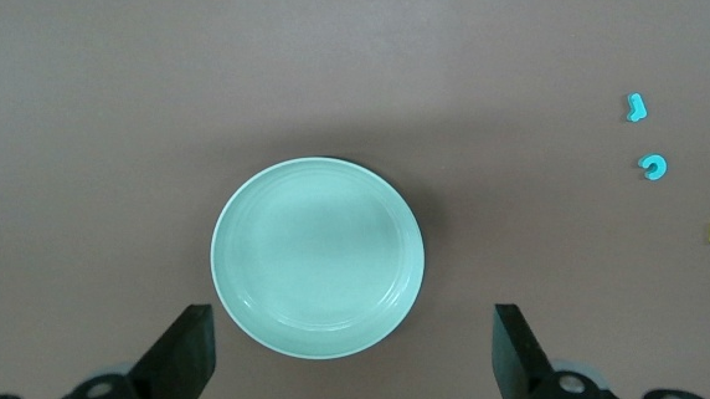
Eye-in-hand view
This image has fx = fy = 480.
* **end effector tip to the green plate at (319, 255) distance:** 316 millimeters.
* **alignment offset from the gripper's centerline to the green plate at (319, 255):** Left 54 millimeters, down 84 millimeters.
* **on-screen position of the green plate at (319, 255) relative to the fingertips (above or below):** Above.
